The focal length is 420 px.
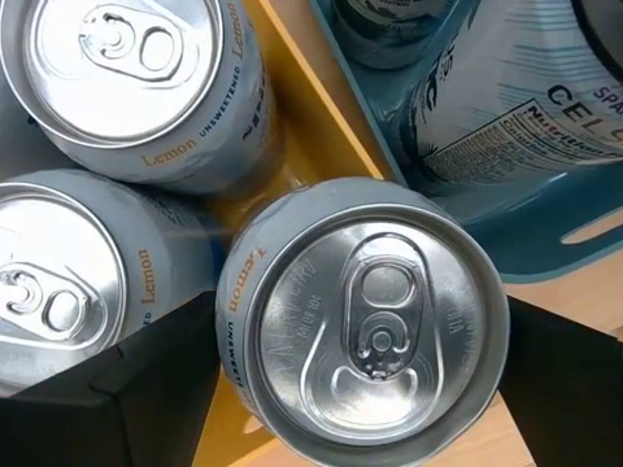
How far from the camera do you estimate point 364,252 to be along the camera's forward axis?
0.08 meters

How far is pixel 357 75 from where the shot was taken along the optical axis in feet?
0.71

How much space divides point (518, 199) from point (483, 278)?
0.16 metres

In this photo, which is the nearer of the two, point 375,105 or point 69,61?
point 69,61

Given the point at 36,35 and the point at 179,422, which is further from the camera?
the point at 36,35

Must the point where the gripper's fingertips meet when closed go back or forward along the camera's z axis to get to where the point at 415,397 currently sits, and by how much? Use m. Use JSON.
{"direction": "back", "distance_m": 0.027}

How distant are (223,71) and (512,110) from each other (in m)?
0.07

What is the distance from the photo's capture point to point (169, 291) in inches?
4.59

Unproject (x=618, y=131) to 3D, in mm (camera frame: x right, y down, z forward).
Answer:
(58, -19, 79)

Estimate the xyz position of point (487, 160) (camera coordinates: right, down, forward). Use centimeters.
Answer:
(5.3, -2.2, 12.6)

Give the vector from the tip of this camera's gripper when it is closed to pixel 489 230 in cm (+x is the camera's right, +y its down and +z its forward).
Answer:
(8.0, -2.2, 10.3)

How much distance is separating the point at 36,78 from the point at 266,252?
79mm

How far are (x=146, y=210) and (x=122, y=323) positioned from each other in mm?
32

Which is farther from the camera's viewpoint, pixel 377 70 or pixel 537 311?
pixel 377 70

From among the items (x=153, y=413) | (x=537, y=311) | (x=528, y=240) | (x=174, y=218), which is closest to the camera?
(x=153, y=413)

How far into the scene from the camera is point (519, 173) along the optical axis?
4.93 inches

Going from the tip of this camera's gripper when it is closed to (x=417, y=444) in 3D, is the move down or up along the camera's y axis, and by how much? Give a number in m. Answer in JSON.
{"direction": "down", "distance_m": 0.022}

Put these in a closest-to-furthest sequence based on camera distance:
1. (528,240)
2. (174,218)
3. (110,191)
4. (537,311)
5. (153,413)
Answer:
1. (153,413)
2. (537,311)
3. (110,191)
4. (174,218)
5. (528,240)

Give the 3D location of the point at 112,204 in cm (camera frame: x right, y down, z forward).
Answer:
(-5.3, -0.8, 11.1)

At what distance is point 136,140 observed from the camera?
0.343ft

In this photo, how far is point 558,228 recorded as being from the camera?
18.4 centimetres

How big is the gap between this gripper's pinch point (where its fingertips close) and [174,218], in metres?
0.07

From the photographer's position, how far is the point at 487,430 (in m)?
0.23

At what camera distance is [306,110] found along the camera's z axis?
0.534 feet

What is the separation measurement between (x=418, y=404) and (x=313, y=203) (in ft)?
0.15

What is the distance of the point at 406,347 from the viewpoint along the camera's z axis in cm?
8.2

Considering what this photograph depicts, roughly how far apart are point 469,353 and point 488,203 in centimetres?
15.6
